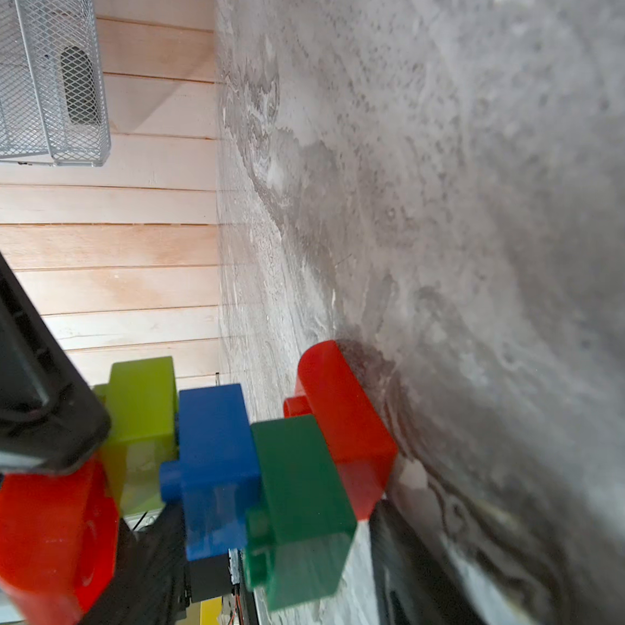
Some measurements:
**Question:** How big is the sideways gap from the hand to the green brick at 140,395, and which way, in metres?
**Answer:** left 0.043 metres

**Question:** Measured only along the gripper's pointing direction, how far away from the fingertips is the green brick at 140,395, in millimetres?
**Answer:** 25 millimetres

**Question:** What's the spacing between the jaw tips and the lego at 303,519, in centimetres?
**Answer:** 1.7 centimetres

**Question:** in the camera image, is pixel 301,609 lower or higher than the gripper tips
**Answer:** lower

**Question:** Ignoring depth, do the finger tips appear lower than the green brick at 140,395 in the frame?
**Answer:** yes

